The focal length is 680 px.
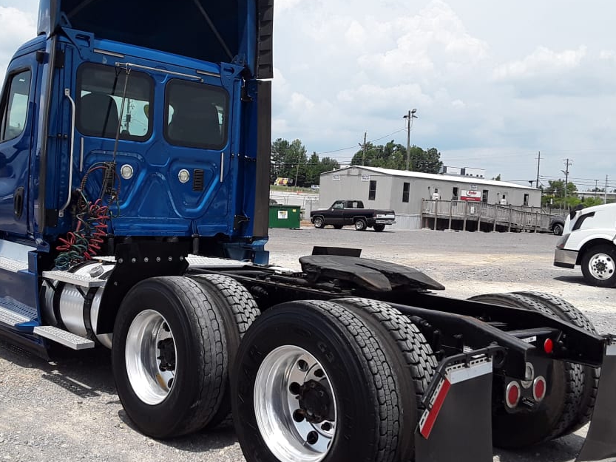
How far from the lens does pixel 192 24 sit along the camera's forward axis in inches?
257

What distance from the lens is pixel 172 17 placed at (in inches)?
256

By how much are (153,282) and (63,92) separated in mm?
2085

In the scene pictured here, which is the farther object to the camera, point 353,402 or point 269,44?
point 269,44

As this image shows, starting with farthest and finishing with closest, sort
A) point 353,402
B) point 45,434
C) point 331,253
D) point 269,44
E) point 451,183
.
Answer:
point 451,183
point 269,44
point 331,253
point 45,434
point 353,402

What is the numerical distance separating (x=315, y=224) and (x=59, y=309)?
32393mm

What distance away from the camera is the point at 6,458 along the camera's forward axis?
147 inches

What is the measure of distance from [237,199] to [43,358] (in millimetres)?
2266

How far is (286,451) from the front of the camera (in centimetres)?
344

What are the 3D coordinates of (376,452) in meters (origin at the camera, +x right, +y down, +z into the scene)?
(0.29, 0.94, 2.93)

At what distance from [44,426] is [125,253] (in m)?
1.39

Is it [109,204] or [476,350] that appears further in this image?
[109,204]

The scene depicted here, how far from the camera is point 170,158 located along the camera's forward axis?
600cm

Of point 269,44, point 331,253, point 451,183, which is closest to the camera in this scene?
point 331,253

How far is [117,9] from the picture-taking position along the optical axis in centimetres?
621

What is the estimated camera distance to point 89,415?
4.55 m

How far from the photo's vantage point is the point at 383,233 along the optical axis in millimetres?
34435

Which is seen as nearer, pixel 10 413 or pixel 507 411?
pixel 507 411

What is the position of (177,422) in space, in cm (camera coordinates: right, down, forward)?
(-77, 113, 397)

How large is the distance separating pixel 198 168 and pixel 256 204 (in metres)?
0.68

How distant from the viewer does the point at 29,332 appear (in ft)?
17.5

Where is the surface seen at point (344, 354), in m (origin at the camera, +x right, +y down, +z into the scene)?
(0.16, 0.55, 3.07)

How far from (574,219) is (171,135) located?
11813 millimetres
